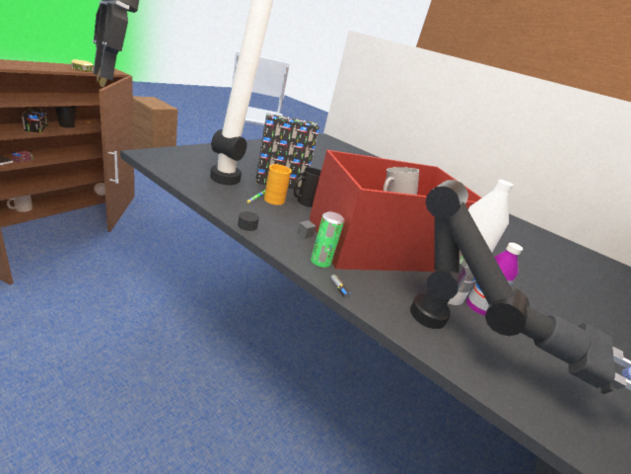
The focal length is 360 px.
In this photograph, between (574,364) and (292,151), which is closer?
(574,364)

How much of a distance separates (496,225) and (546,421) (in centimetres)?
37.9

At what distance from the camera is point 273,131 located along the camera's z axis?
45.30 inches

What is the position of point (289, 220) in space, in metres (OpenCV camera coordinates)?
(-0.078, -0.048, 1.058)

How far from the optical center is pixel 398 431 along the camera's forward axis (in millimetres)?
1241

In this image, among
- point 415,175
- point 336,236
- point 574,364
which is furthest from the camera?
point 415,175

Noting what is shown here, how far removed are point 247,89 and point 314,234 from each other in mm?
485

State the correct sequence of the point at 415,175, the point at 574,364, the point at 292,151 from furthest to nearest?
the point at 292,151 > the point at 415,175 > the point at 574,364

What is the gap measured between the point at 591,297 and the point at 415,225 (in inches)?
26.06

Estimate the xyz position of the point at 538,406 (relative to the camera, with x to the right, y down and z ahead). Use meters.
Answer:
(0.416, 0.315, 0.662)

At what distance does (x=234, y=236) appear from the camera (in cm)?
95.1

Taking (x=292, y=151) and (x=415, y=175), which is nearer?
(x=415, y=175)

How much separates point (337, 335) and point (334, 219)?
88.4cm

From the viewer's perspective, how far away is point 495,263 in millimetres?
661

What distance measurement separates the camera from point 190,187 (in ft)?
3.59

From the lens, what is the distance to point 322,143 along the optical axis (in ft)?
6.19

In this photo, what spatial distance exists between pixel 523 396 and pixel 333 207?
570 millimetres

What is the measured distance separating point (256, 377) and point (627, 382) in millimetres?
1044

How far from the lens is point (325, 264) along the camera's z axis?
87.8 centimetres

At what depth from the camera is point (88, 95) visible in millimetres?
1837

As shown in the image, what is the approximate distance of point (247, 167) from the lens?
1346 millimetres

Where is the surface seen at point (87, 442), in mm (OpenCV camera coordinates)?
(-633, 570, 986)
